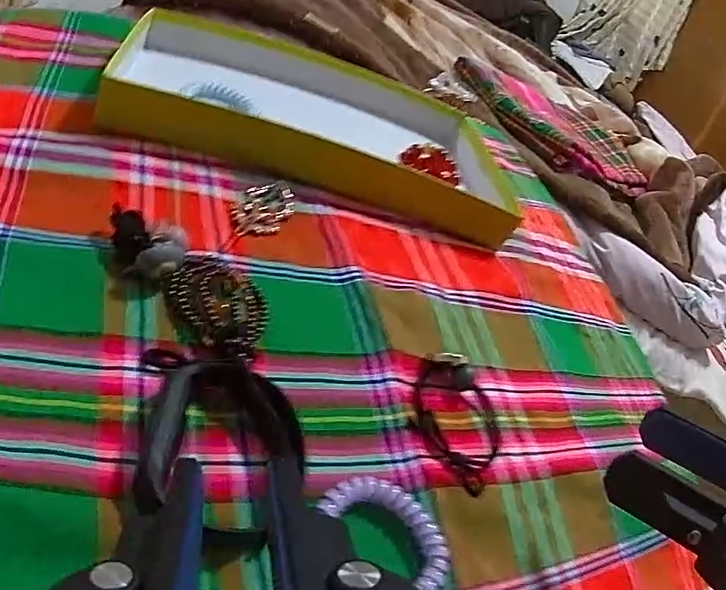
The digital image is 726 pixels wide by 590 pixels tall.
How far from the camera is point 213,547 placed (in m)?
0.144

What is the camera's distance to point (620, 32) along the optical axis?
2300mm

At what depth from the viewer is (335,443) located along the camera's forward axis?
7.68 inches

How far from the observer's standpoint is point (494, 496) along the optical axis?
0.213 metres

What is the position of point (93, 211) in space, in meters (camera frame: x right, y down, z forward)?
(-0.120, -0.040, 0.215)

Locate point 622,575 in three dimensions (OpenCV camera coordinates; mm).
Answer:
(145, 136, 223)

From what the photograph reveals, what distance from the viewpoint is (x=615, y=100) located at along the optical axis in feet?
7.515

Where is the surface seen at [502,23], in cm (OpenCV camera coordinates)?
(69.9, -121.4, 212.1)

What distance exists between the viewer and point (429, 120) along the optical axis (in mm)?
442

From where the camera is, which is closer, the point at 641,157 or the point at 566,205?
the point at 566,205

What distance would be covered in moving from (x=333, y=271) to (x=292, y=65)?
220mm

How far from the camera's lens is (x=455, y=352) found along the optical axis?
0.873 ft

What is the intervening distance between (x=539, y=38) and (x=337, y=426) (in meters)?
2.554

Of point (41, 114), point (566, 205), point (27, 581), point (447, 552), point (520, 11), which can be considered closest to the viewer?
point (27, 581)

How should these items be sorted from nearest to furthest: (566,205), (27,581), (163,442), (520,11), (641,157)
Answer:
(27,581)
(163,442)
(566,205)
(641,157)
(520,11)

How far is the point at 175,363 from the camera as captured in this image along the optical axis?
183mm

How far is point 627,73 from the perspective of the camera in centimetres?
238.6

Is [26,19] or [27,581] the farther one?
[26,19]

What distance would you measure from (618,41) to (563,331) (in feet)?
8.964

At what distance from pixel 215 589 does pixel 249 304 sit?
0.115m

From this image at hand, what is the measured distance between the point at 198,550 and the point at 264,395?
95 mm

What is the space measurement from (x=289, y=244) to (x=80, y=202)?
105 mm

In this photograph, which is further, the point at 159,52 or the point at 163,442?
the point at 159,52
